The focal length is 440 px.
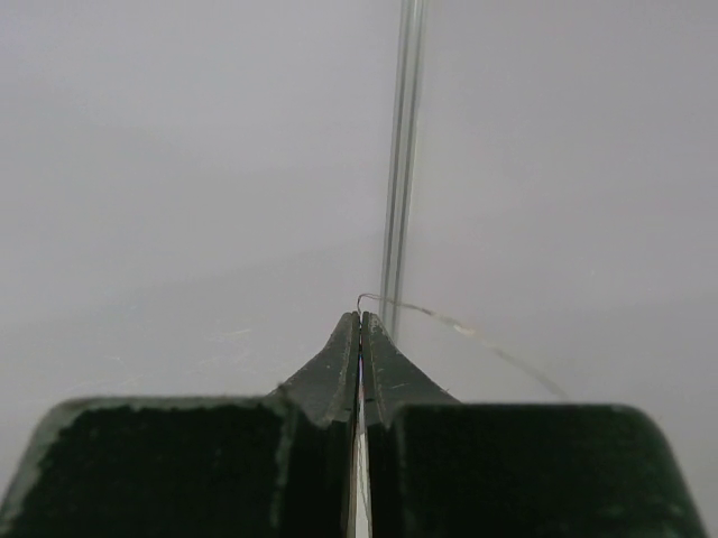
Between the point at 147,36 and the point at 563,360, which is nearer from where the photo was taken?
the point at 147,36

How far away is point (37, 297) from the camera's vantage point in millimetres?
495

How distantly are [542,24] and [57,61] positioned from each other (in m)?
0.576

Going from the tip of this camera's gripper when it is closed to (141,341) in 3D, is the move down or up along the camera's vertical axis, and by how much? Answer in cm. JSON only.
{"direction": "down", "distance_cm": 7.8}

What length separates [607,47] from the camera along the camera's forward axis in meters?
0.527

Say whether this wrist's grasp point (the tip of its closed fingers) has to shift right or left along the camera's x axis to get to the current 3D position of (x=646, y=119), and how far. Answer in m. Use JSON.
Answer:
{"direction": "right", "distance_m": 0.336}

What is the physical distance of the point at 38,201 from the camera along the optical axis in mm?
469

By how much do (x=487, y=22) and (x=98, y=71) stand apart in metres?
0.514

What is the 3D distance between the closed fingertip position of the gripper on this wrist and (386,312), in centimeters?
74.4

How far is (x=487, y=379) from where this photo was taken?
776 millimetres

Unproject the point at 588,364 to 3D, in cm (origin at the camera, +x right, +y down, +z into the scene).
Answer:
(32.6, 13.5, 63.3)

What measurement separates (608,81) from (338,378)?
598mm

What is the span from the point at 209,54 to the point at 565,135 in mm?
472

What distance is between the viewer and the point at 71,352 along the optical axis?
0.537 meters

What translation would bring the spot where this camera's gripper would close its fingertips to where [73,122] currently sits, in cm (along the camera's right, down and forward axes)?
(-31.2, -17.8, 31.8)

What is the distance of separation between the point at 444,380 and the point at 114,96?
0.702 m

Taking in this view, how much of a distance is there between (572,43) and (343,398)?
0.632 metres

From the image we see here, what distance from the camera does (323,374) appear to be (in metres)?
0.090

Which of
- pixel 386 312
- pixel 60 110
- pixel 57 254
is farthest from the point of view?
pixel 386 312

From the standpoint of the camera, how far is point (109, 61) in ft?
1.539

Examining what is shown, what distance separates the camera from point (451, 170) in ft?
2.409

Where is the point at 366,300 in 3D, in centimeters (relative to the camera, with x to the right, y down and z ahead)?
(0.5, 5.8, 87.6)

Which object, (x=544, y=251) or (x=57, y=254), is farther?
(x=544, y=251)

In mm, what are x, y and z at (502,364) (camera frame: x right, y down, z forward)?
(235, 158, 746)

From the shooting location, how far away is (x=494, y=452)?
0.102 ft

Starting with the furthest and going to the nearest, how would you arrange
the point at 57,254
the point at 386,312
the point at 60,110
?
the point at 386,312
the point at 57,254
the point at 60,110

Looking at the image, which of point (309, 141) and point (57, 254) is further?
point (309, 141)
